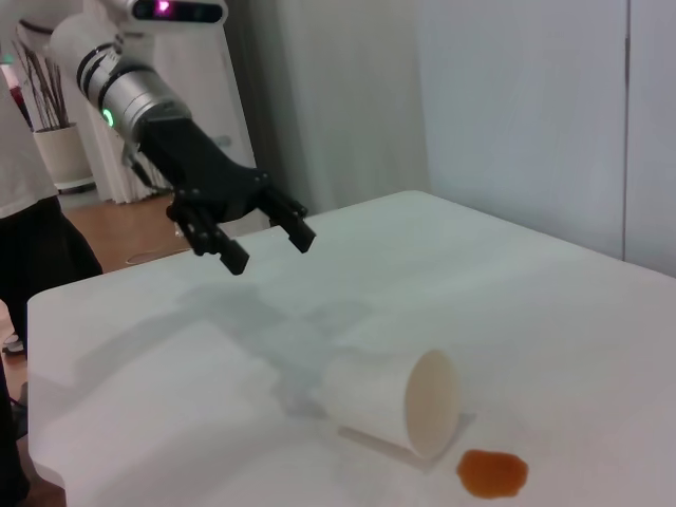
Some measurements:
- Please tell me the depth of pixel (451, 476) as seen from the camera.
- About 17.5 in.
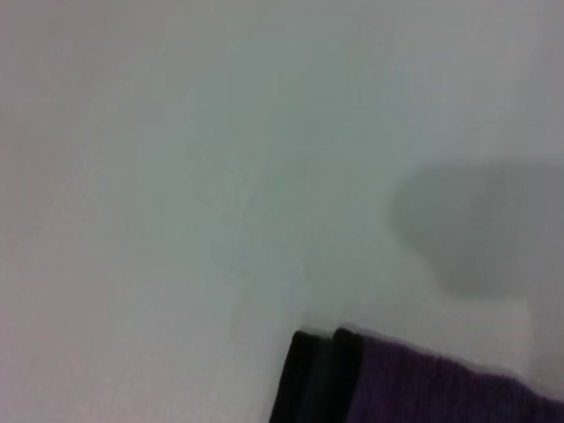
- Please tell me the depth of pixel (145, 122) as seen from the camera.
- About 9.8 in.
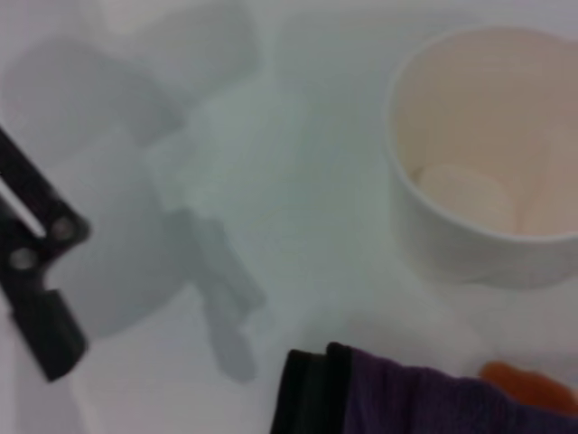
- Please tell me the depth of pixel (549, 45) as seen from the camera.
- About 7.7 in.
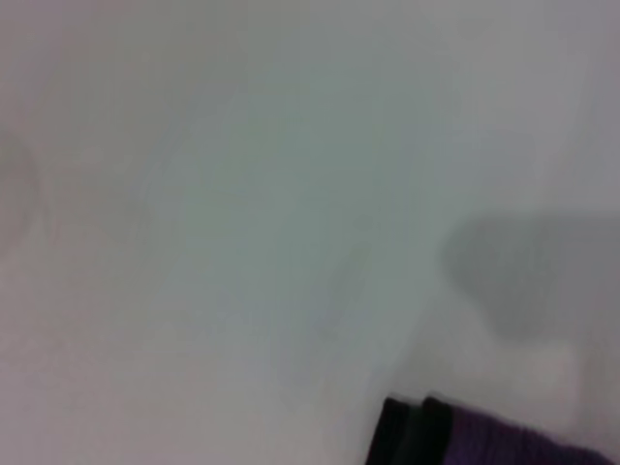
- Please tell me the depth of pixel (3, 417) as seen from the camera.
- About 9.8 in.
